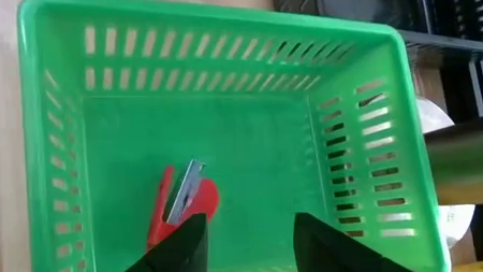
Q1. by how far is the green basket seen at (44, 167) above or below the gripper axis in the wrist cam image
(in millimeters) Roughly is fine.
A1. Up by 22 millimetres

Q2. How far to the left or right of where the gripper is pointing is the red stapler? (in millimeters) Roughly is fine.
A2. Left by 29 millimetres

Q3. Is the green basket leftward or rightward of the gripper?
A3. Left

Q4. From the camera, how far is the red stapler? (in millimeters) Roughly is fine.
A4. Approx. 146 millimetres

Q5. Looking at this photo, what's the depth of the green basket? (in millimeters) Roughly is fine.
A5. Approx. 96 millimetres

